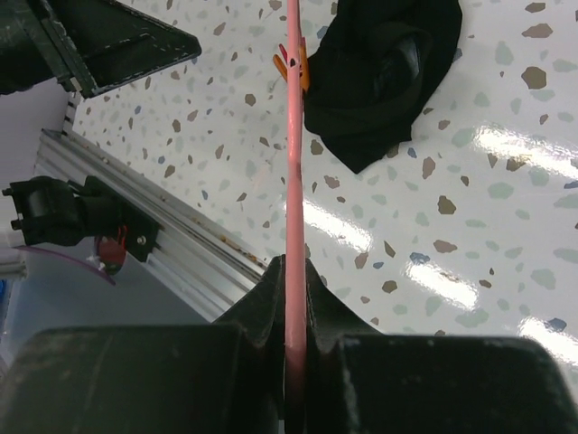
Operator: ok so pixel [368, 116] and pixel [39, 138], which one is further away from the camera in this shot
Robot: Pixel [39, 138]
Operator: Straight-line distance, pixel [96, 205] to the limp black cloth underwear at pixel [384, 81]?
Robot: 0.448 meters
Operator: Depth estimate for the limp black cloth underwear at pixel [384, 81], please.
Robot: 0.320 meters
